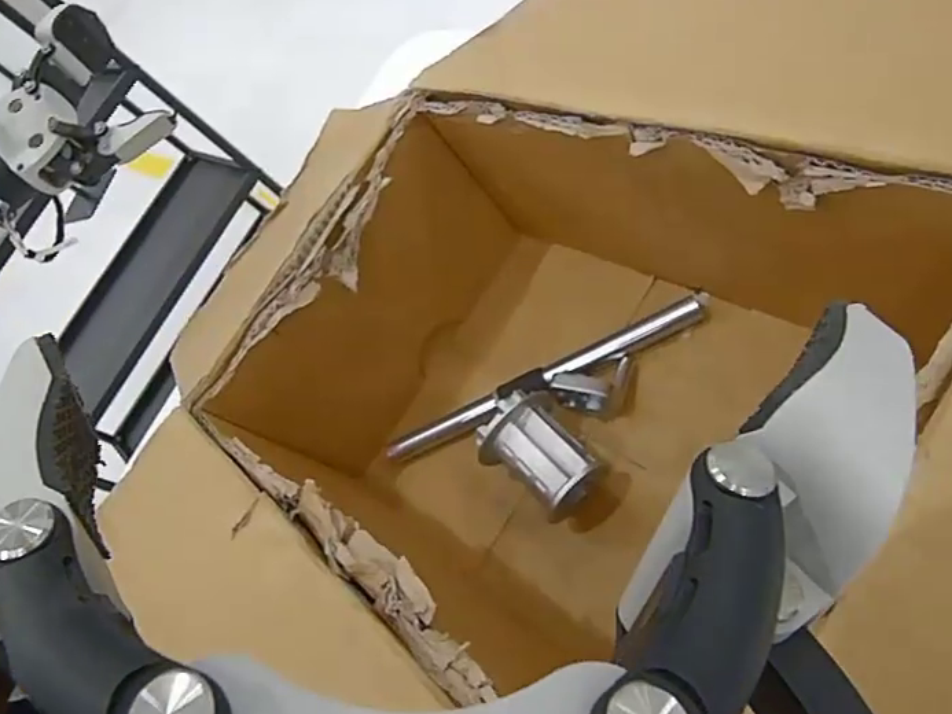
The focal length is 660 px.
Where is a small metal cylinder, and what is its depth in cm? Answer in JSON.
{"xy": [522, 434], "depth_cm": 37.5}
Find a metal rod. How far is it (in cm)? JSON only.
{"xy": [682, 313], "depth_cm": 38.8}
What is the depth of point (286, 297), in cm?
38.4
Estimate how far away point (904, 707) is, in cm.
15.7
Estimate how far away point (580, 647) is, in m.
0.346
